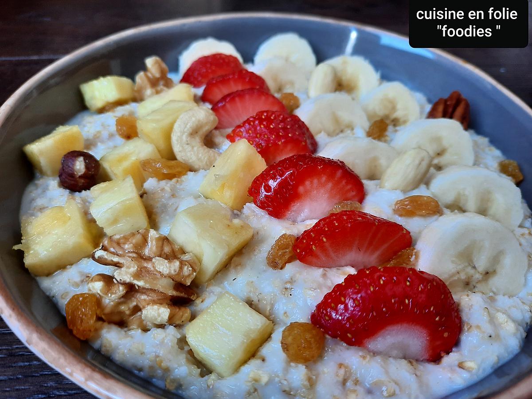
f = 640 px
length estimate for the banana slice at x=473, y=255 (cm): 3.2
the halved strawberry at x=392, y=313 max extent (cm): 3.8
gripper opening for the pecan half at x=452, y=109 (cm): 1.5
